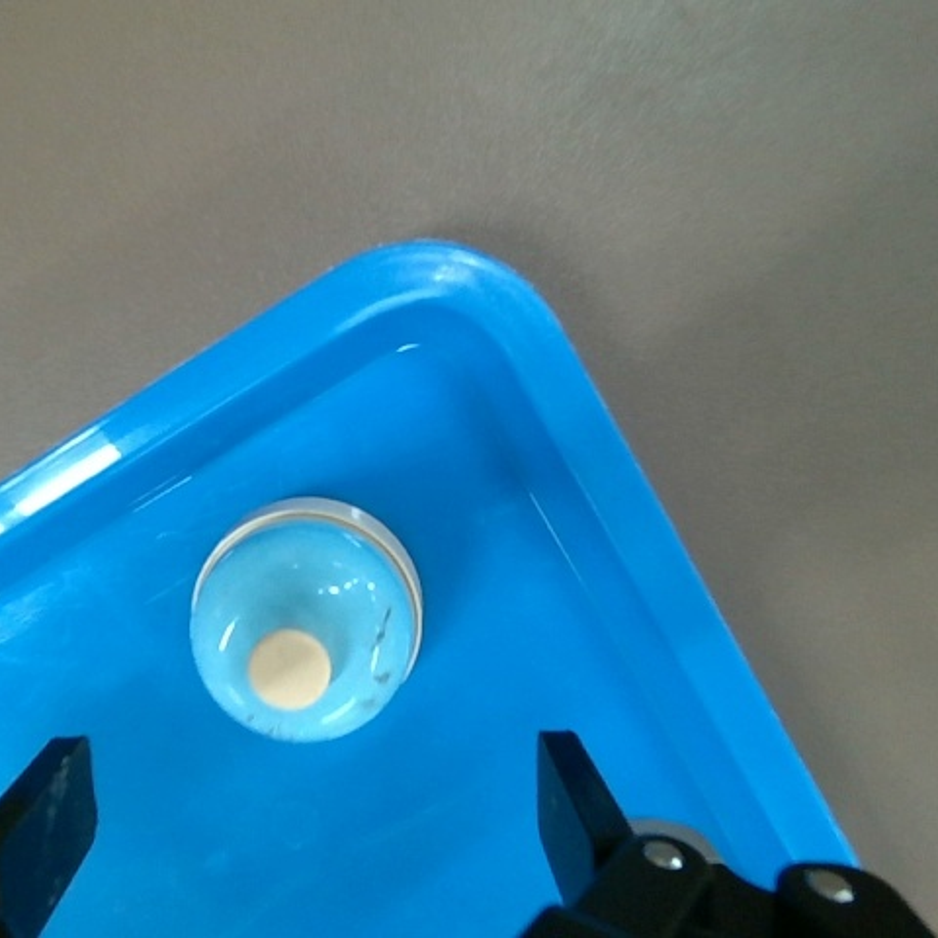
whats the distance to the bell at (x=307, y=620) from the gripper fingers
Answer in a sentence. Answer: Measured from the fingertips, the bell at (x=307, y=620) is 3.0 centimeters away.
